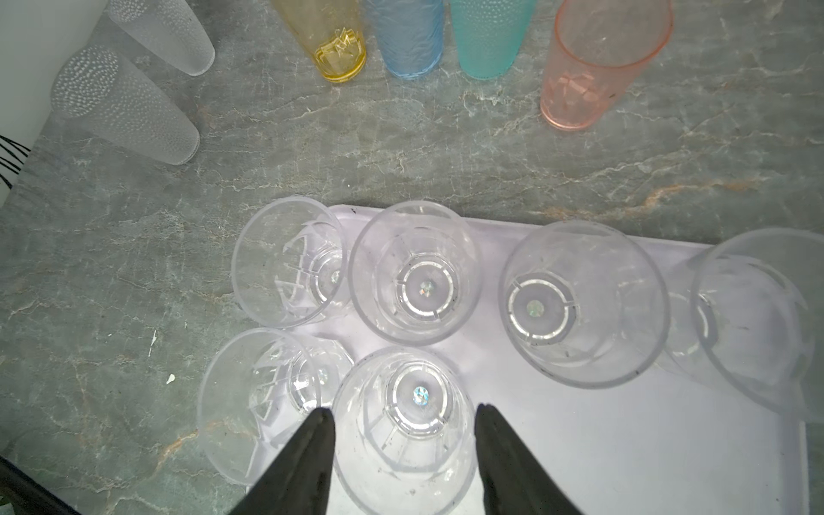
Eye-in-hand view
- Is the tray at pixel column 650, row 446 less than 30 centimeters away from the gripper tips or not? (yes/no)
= Yes
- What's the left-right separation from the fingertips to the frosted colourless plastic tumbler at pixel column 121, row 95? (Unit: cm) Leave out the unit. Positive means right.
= -25.5
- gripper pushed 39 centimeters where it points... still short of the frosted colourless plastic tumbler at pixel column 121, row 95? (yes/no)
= No
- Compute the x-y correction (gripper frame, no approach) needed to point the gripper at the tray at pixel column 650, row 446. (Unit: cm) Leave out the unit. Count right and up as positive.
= +18.0, -12.0
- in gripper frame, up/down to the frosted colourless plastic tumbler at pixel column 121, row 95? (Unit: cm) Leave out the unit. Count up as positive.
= +9.1
